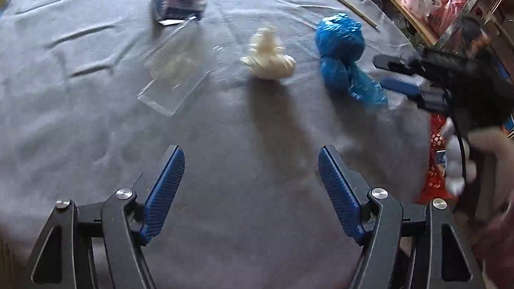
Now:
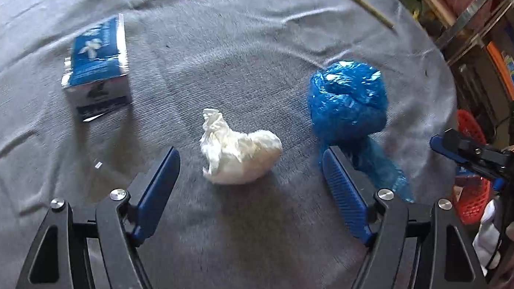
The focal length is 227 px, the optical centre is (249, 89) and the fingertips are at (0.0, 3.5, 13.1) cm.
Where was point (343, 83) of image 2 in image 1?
[340, 19]
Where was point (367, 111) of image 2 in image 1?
[355, 36]
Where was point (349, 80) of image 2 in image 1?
[344, 19]
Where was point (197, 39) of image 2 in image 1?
[243, 2]
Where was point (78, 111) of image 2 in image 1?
[163, 14]
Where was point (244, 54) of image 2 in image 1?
[272, 15]
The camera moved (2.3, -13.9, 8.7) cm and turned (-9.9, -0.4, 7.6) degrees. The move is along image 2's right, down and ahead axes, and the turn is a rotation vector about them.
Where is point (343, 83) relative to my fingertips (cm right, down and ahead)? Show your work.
Same point in image 1: (340, 19)
Lens distortion: too large to triangulate
Depth ≈ 15.0 cm
Right of the camera ≈ 6.6 cm
Down from the camera ≈ -0.4 cm
Offset = (right, down, depth) − fingertips = (6.6, -0.4, 15.0) − (0.0, 3.5, 13.1) = (6.6, -3.9, 1.9) cm
Would closing now pinch that exact spot? no
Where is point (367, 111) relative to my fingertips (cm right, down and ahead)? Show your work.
Same point in image 1: (355, 36)
Lens distortion: too large to triangulate
Depth ≈ 14.2 cm
Right of the camera ≈ 8.2 cm
Down from the camera ≈ 1.5 cm
Offset = (right, down, depth) − fingertips = (8.2, 1.5, 14.2) − (0.0, 3.5, 13.1) = (8.2, -2.0, 1.1) cm
Would closing now pinch that exact spot? no
